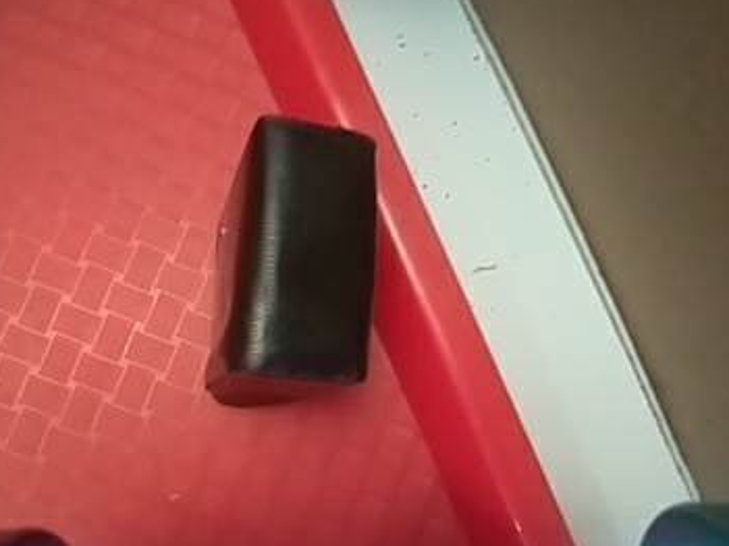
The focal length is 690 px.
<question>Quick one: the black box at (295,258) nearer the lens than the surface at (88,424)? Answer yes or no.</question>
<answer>yes</answer>
